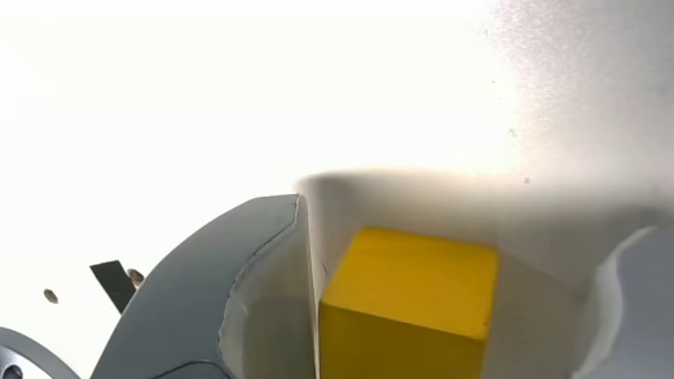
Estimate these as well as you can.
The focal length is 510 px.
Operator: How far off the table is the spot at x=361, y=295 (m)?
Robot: 0.035 meters.
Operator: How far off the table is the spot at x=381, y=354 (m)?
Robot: 0.042 meters.
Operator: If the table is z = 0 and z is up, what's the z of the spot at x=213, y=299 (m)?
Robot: 0.074 meters.
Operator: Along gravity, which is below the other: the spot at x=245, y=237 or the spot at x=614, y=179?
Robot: The spot at x=614, y=179.
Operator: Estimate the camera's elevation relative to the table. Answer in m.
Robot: 0.130 meters.
